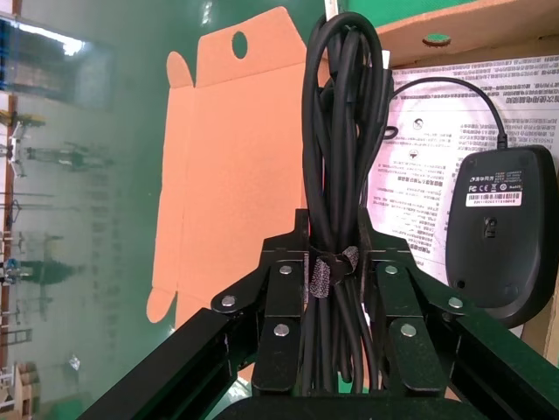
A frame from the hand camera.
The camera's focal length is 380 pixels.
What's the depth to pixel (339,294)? 15 centimetres
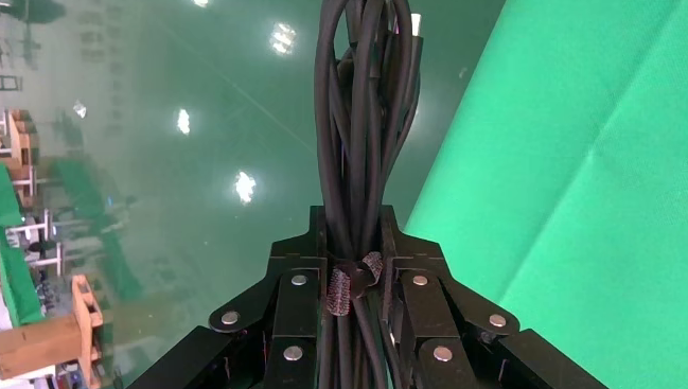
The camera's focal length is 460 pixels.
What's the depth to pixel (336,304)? 15 centimetres
